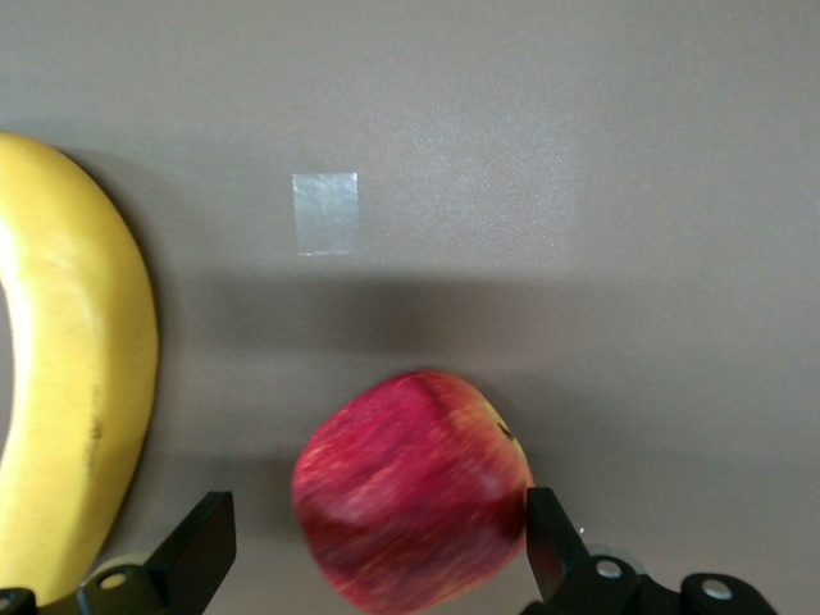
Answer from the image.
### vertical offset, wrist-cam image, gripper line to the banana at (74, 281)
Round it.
Up: 7cm

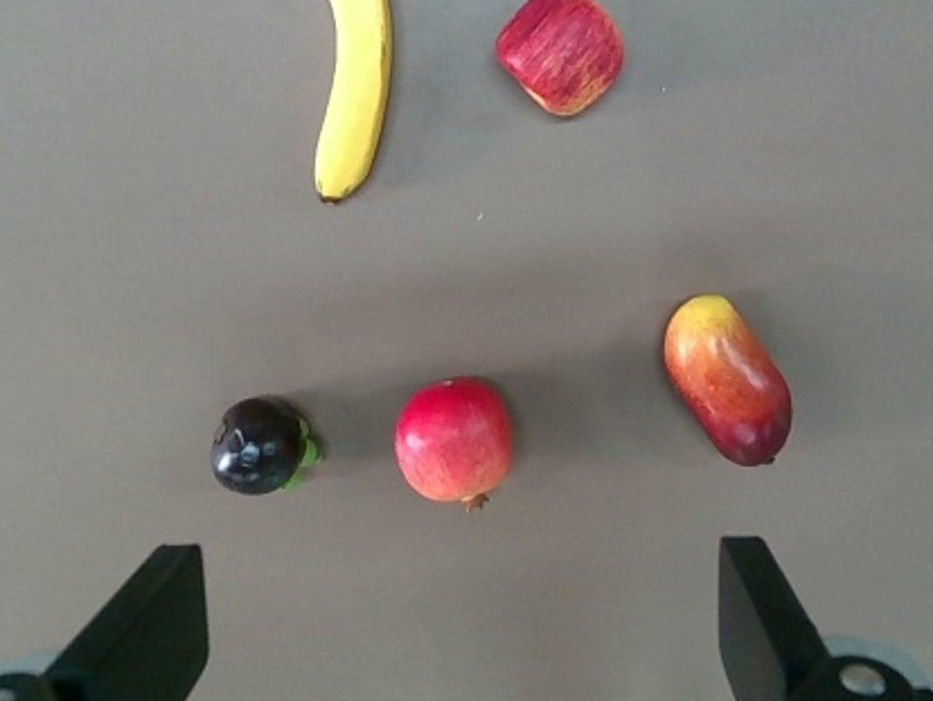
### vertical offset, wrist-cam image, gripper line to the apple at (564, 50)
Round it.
Up: 14cm

